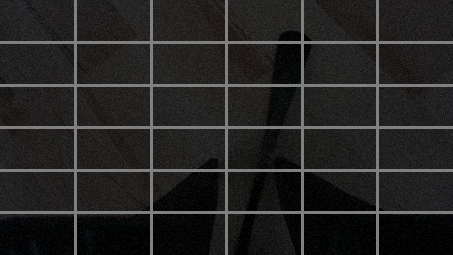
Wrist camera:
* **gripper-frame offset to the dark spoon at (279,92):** right by 1 centimetre, up by 4 centimetres, forward by 0 centimetres
